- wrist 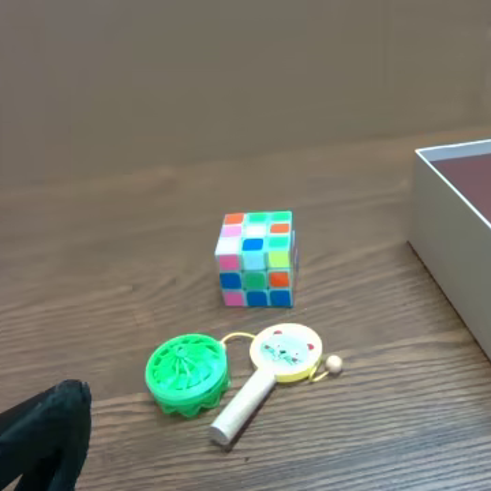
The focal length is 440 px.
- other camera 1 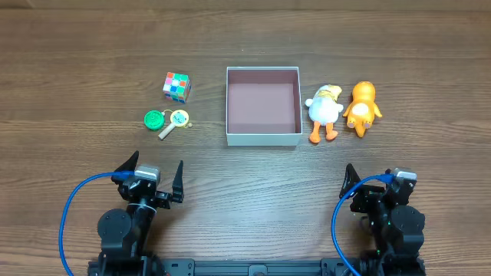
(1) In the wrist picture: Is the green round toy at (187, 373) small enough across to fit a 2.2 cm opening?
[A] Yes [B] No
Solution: [B]
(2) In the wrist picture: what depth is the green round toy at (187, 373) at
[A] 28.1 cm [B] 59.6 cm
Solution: [A]
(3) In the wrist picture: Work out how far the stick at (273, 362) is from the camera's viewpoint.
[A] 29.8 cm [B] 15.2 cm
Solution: [A]
